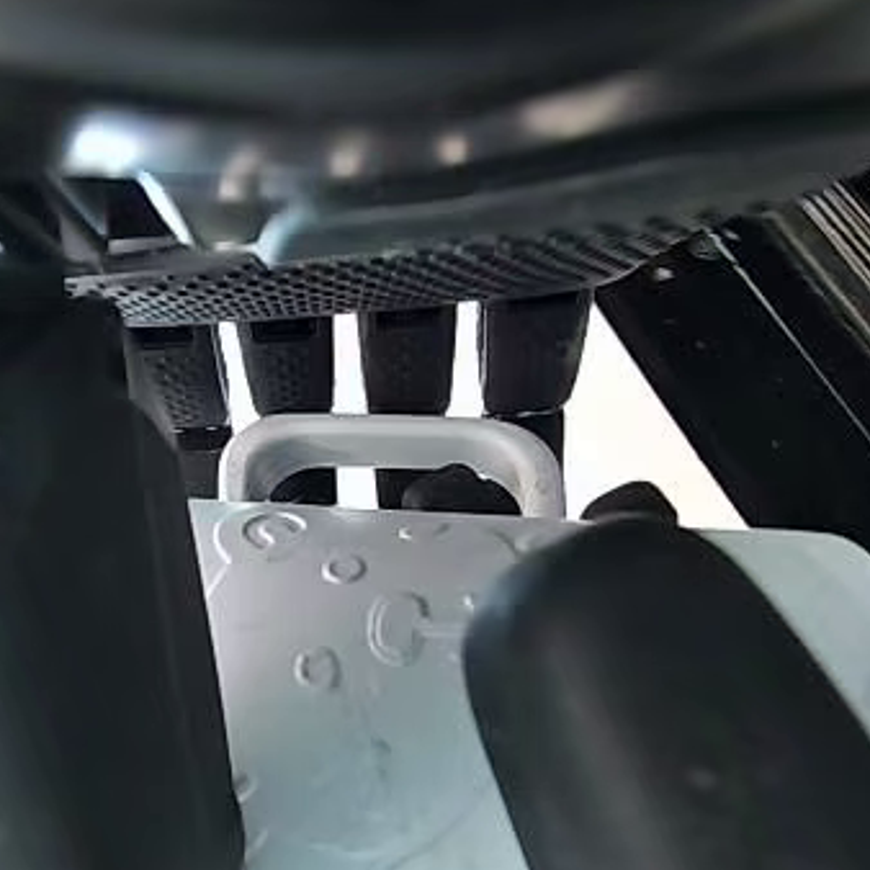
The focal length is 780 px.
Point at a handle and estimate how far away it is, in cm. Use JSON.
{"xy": [276, 446], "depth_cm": 13.4}
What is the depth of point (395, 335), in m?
0.13
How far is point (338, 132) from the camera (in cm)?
4.8
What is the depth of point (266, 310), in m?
0.10
